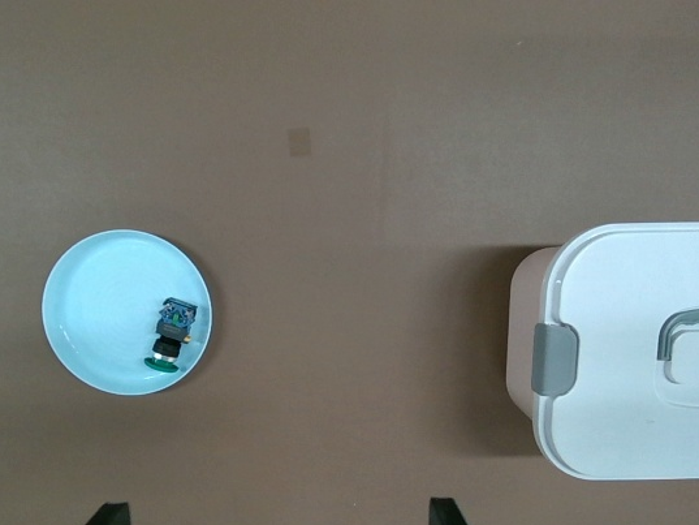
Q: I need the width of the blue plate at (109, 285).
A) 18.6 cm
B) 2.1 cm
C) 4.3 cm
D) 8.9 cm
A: A
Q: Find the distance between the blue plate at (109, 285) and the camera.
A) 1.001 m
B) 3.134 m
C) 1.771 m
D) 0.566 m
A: D
